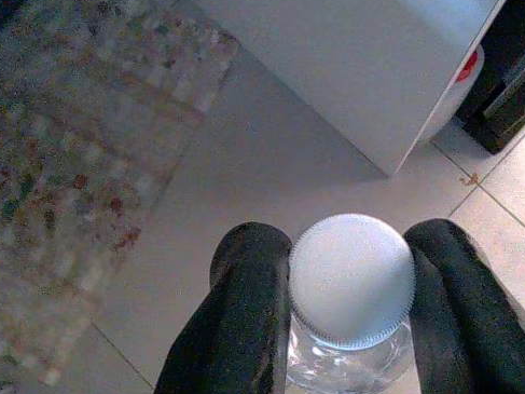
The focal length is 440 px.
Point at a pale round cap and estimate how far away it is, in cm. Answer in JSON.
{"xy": [350, 262], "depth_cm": 8.9}
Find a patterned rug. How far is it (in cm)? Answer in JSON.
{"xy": [92, 91], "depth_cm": 73.1}
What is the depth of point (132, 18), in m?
0.742
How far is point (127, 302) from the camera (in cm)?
69.7
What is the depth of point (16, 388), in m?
0.682
